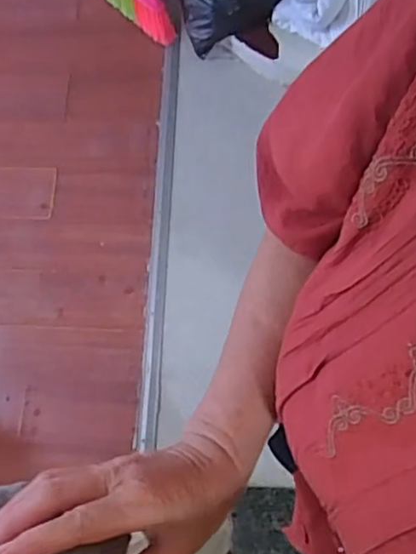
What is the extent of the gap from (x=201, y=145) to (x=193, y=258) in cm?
26.8

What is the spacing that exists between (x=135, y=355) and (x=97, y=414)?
5.77 inches

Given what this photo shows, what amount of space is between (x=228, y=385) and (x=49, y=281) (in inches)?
42.92

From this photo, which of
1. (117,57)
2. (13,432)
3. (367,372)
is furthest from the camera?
(117,57)

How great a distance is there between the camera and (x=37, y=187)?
4.959 feet

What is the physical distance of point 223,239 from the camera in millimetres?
1485

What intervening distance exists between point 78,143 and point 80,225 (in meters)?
0.212

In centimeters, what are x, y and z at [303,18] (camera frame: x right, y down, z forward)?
(19.8, -54.0, 135.0)

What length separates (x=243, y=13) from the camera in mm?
1400

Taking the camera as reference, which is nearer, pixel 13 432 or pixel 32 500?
pixel 32 500

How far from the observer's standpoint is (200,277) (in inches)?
56.98

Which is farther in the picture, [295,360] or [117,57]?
[117,57]

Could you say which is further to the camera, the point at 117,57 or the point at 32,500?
the point at 117,57

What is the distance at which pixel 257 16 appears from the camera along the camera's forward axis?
55.32 inches

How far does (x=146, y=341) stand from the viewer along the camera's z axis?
138.5 centimetres

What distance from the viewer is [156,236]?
143.3 cm

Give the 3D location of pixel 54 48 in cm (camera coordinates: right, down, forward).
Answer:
(-39.1, -58.4, 165.0)

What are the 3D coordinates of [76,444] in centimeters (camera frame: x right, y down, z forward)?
(-27.5, 34.9, 137.2)

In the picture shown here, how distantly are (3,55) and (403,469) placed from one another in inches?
61.96

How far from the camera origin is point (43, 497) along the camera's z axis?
0.379 meters

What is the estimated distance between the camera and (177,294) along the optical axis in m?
1.423

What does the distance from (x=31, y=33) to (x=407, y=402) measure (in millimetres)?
1577

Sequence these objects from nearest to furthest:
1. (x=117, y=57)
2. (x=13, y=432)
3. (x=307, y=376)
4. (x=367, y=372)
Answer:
(x=367, y=372) < (x=307, y=376) < (x=13, y=432) < (x=117, y=57)
